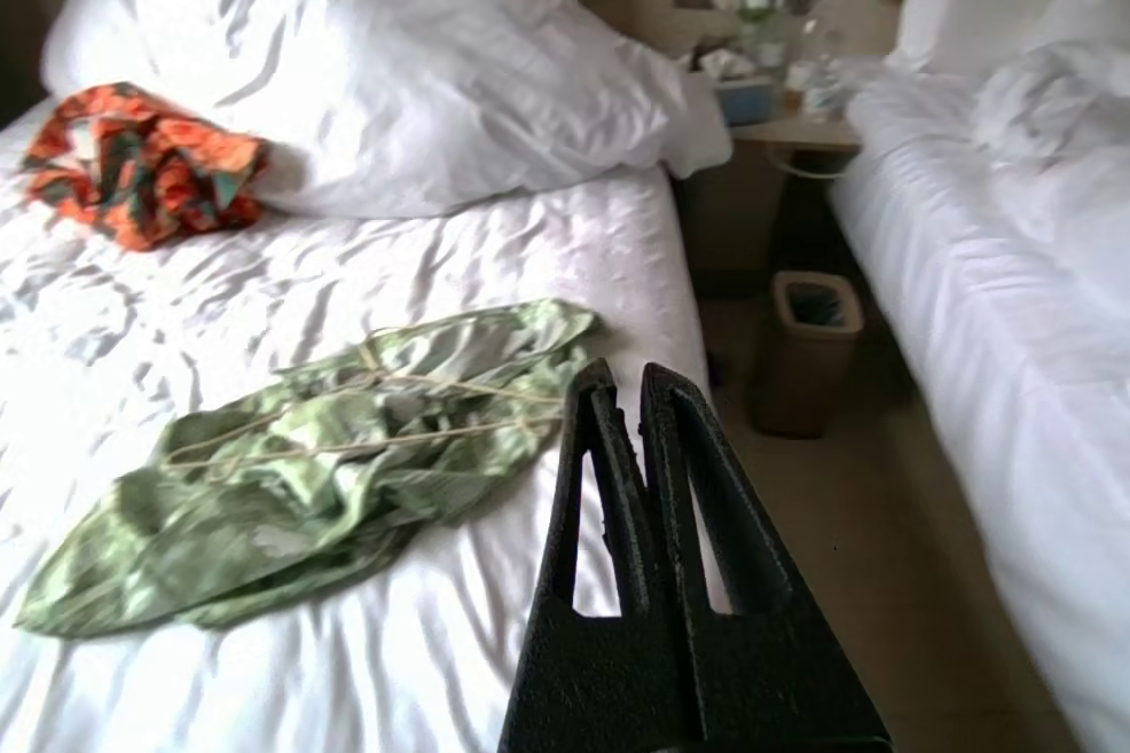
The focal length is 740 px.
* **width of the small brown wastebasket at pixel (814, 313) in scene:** 18.4 cm
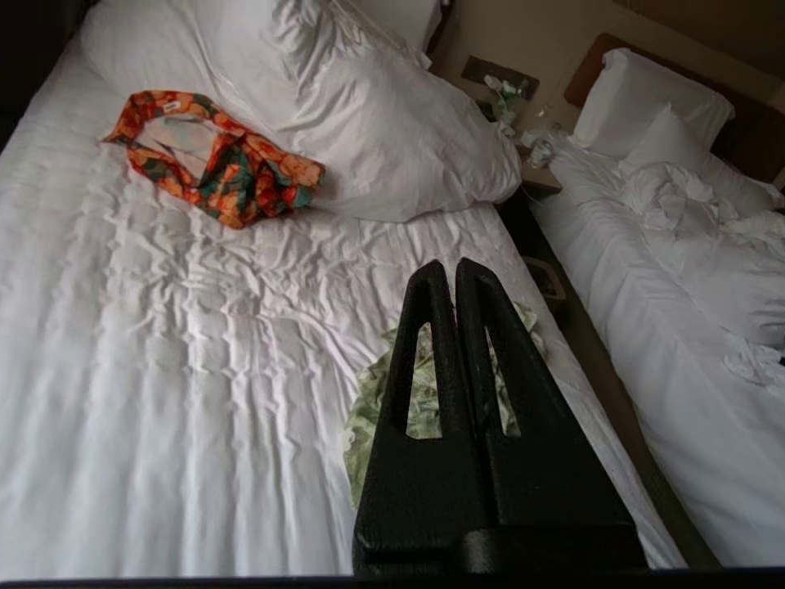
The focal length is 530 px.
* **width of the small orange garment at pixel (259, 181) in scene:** 19.7 cm
